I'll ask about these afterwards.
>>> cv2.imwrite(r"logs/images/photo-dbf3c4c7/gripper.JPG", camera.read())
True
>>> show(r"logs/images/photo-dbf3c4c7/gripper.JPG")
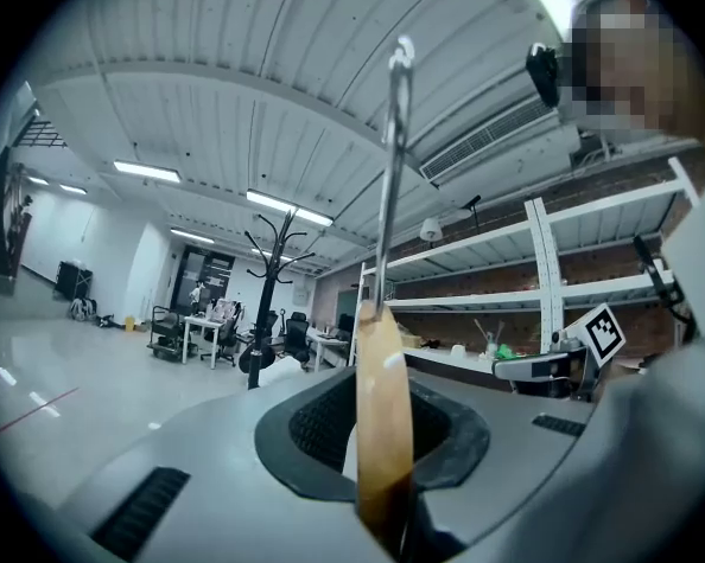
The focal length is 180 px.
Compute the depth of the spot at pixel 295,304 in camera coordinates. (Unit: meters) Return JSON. {"result_m": 5.78}
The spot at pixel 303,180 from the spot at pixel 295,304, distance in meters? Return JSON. {"result_m": 4.31}
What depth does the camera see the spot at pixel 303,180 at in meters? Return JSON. {"result_m": 2.23}
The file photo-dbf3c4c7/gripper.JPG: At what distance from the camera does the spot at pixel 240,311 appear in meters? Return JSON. {"result_m": 3.03}
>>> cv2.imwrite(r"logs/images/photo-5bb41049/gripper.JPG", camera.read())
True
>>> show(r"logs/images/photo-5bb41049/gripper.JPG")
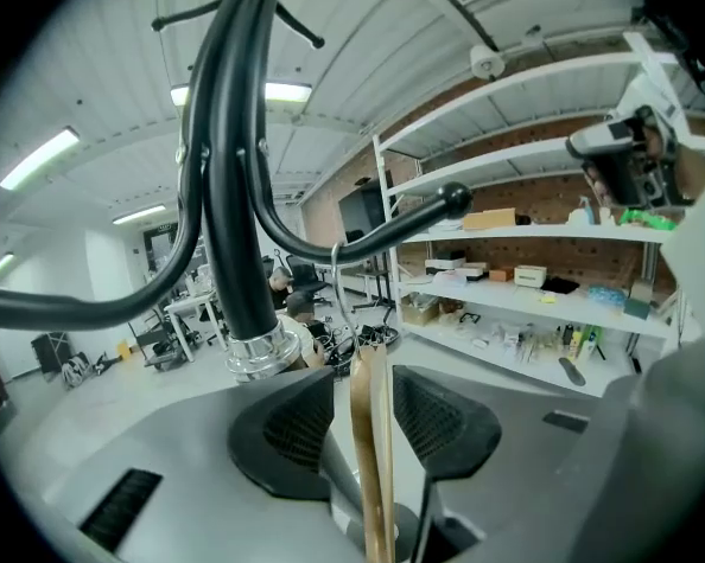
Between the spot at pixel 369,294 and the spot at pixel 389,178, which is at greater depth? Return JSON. {"result": "spot at pixel 369,294"}
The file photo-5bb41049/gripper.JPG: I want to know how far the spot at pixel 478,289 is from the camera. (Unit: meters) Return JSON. {"result_m": 1.10}
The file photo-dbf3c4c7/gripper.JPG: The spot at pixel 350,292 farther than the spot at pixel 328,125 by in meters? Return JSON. {"result_m": 1.92}
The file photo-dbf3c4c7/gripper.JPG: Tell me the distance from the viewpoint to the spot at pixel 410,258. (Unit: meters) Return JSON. {"result_m": 1.69}
